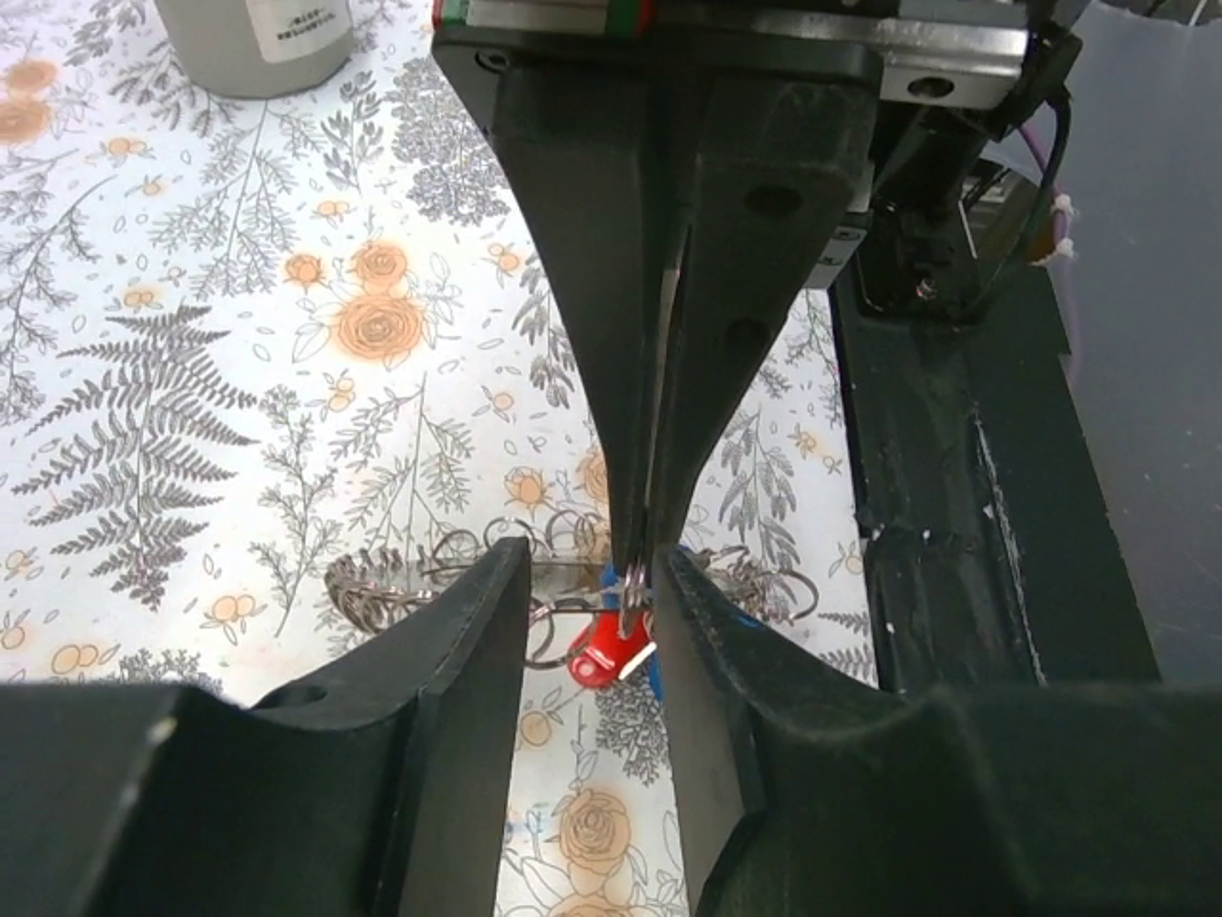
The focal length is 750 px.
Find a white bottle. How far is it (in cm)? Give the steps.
Position in the image: (249, 48)
Edge pixels: (176, 49), (350, 49)
Size in the image = 350 - 176 = 174 px
Real size ~ 9.7 cm
Distance from the camera = focal length * real size / size in the image = 750 * 9.7 / 174 = 41.8 cm
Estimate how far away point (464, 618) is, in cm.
9.9
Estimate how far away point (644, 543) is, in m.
0.18
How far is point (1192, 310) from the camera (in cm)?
42.6
